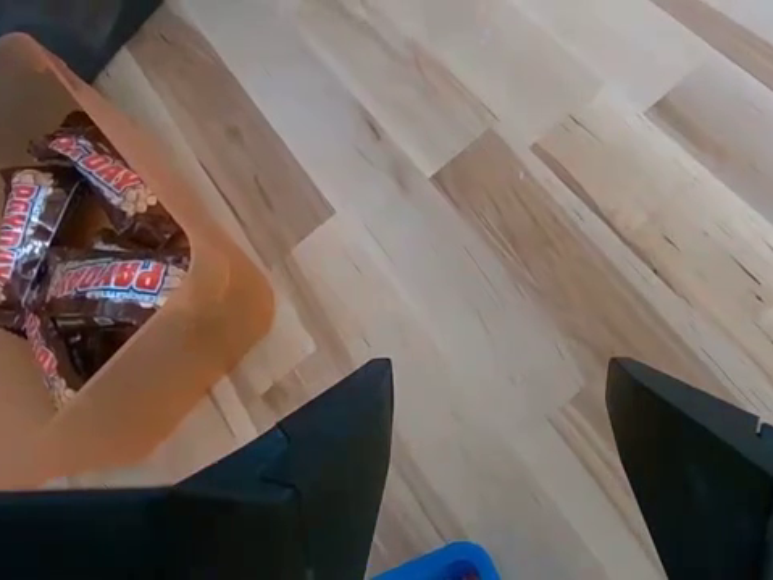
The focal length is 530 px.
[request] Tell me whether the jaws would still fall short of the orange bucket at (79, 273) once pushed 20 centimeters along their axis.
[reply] No
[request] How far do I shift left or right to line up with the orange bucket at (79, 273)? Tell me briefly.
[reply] Something like 17.1 centimeters to the left.
